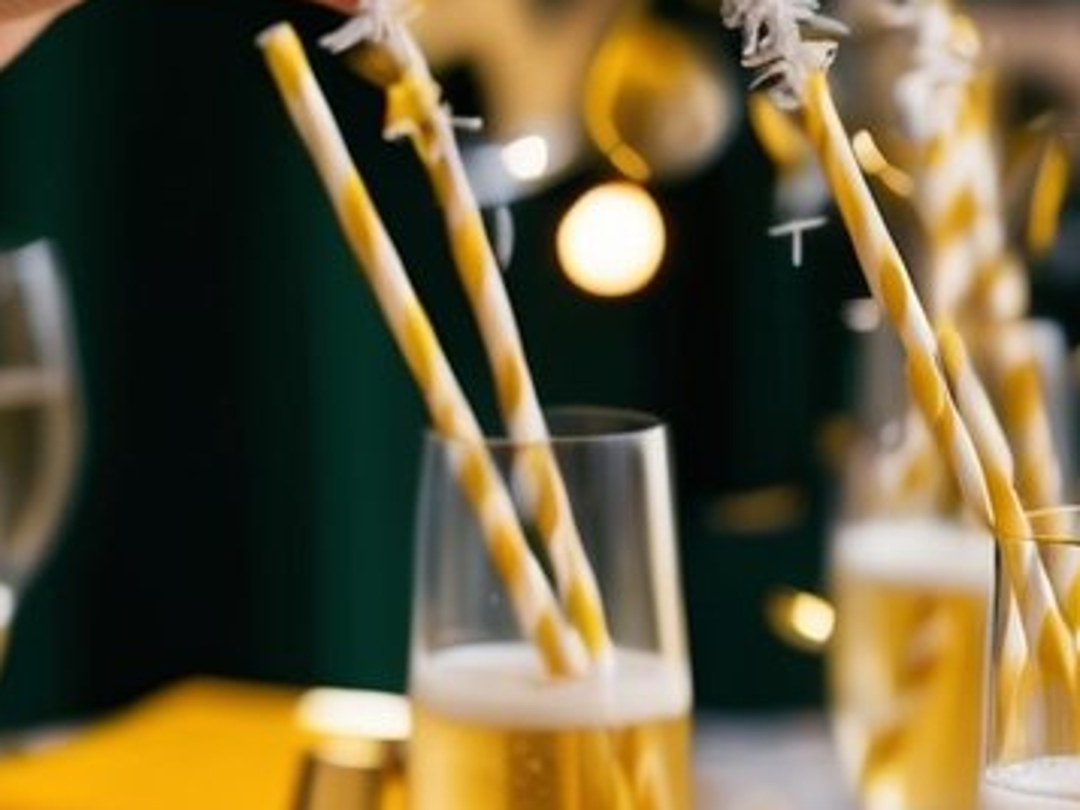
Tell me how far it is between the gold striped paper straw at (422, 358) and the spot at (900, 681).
Looks like 25.2 centimetres.
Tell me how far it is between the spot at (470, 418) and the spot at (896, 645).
Looks like 21.9 centimetres.
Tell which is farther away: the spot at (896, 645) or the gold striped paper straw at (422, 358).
That would be the spot at (896, 645).
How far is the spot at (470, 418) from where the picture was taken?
Roughly 128.6 centimetres.
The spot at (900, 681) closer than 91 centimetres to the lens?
No
